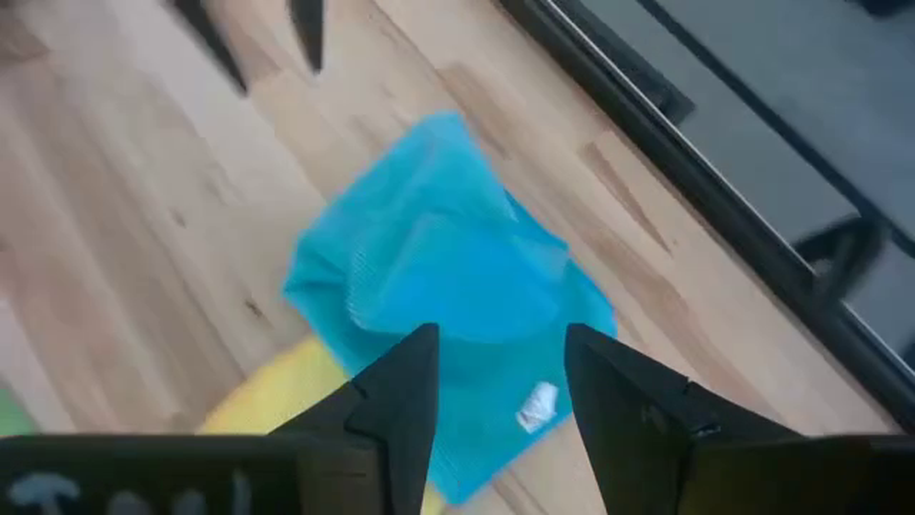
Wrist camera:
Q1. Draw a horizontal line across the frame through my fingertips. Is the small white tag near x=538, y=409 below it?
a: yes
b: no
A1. a

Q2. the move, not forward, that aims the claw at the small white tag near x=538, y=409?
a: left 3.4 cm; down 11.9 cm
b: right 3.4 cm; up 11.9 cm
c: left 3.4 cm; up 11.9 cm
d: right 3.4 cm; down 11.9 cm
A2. d

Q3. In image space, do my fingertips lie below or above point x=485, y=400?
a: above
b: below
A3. a

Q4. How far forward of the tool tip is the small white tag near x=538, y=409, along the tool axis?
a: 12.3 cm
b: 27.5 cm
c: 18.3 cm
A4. a

